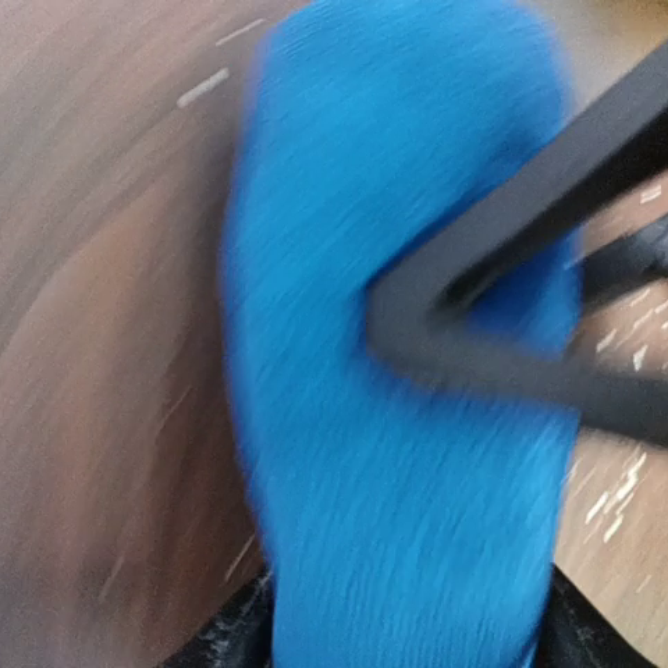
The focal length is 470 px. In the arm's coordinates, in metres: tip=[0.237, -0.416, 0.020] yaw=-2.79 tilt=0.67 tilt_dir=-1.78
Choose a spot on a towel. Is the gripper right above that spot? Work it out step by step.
Towel: pixel (402, 418)
Spot straight below the gripper: (405, 590)
Gap right in the image ≈ -0.011 m
Gap up in the image ≈ 0.039 m
Image right, in the arm's axes = (cos(yaw), sin(yaw)) = (cos(-2.79), sin(-2.79)) = (-0.939, -0.344)
Image up, in the arm's axes = (-sin(yaw), cos(yaw)) = (0.344, -0.939)
Move = gap right * image right + gap up * image up = -0.011 * (-0.939, -0.344) + 0.039 * (0.344, -0.939) = (0.024, -0.033) m
Goal = tip + move = (0.237, -0.416) + (0.024, -0.033) = (0.261, -0.449) m
Distance to move = sqrt(0.024^2 + (-0.033)^2) = 0.041 m
Lined up (within 0.02 m)? 0.041 >= 0.02, so no
